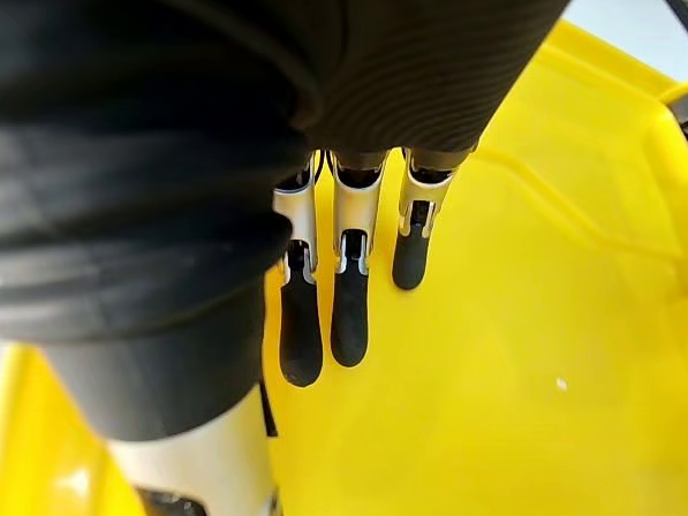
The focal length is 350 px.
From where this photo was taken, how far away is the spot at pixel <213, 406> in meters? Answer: 0.059 m
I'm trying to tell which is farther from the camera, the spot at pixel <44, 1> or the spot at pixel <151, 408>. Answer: the spot at pixel <151, 408>
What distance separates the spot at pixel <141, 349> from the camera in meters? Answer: 0.050 m
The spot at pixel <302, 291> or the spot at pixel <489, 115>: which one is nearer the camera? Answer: the spot at pixel <489, 115>
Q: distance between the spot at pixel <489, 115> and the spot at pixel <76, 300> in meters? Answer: 0.088 m
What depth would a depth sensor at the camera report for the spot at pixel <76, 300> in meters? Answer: 0.045 m
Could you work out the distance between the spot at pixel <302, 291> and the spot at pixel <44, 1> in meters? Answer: 0.104 m
